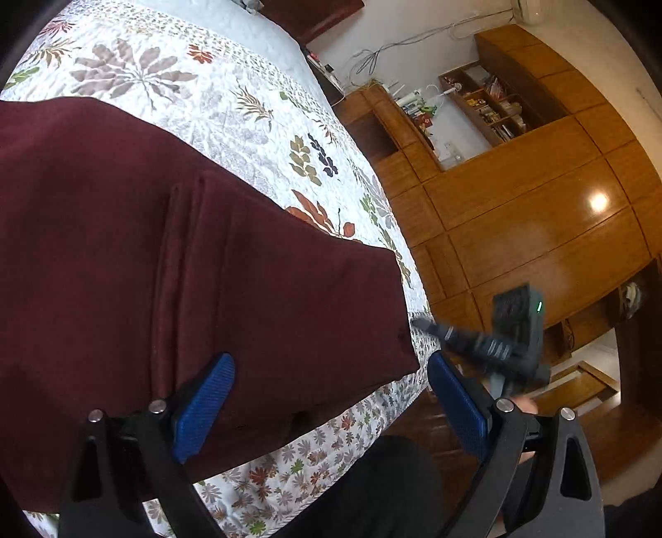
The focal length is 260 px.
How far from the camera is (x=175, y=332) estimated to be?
0.108 m

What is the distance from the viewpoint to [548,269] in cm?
104.2

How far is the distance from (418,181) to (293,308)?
1.604 metres

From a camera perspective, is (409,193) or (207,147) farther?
(409,193)

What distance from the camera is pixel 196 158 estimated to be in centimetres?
15.2

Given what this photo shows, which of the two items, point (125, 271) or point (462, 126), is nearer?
point (125, 271)

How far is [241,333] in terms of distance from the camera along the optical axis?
0.453 feet

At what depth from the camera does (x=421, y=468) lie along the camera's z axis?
20.3 cm

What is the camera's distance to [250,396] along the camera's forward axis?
0.410 feet

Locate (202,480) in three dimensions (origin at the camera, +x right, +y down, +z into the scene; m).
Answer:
(-0.068, 0.106, 0.092)

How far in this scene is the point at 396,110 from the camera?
5.282 feet

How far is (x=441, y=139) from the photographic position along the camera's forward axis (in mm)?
1974

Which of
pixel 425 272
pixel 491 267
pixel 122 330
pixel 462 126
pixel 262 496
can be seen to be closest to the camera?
pixel 122 330

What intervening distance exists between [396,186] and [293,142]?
1.416 meters

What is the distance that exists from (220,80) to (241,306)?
326mm

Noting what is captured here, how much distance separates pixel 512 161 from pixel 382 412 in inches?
65.47

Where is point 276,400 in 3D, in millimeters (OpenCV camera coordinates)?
(-32, 71, 137)
